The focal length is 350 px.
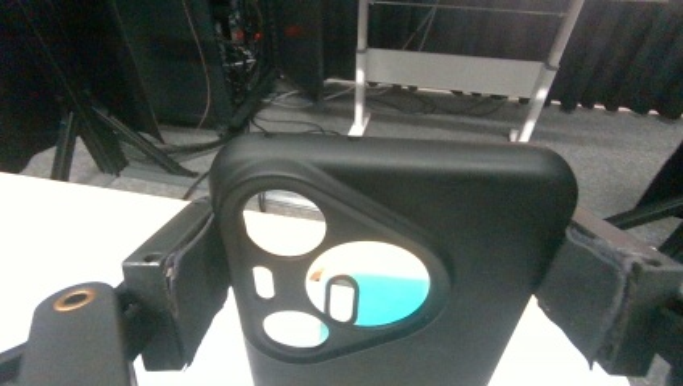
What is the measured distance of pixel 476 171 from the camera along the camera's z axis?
69 mm

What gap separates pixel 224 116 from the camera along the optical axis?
5.044 feet

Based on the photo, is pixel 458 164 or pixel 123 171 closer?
pixel 458 164

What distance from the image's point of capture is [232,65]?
1576 mm

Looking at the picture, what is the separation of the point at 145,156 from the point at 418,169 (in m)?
1.69

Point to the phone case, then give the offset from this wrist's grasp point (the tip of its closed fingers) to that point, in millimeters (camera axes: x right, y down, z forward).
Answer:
(450,200), offset (14, -5, -41)

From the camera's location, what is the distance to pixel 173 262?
0.07 meters

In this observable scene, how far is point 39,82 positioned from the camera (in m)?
1.21

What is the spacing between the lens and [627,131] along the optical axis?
1.73 metres

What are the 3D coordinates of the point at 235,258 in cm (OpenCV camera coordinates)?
(-2.4, 1.5, 8.1)

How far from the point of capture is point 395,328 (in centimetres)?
8.7

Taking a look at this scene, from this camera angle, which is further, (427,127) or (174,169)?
(427,127)

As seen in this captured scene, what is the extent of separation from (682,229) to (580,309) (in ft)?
4.80

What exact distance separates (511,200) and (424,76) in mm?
1549

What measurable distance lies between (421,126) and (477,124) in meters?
0.29

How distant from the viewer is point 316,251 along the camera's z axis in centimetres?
7.8

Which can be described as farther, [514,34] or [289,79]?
[289,79]

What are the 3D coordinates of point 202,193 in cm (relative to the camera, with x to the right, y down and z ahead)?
(-56.2, 0.7, 141.7)
